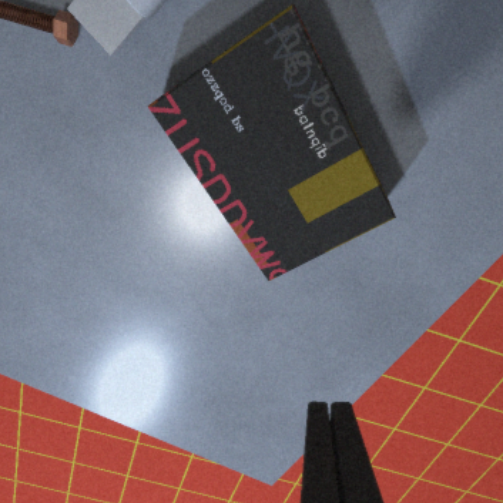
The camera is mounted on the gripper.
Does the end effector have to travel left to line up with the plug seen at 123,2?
yes

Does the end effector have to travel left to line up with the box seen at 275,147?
yes

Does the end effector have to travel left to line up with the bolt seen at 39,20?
yes

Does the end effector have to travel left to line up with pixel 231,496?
yes

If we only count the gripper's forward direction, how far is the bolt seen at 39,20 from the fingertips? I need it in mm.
Roughly 112 mm ahead of the tips.

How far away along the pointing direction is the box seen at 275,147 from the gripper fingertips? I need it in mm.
95 mm forward.

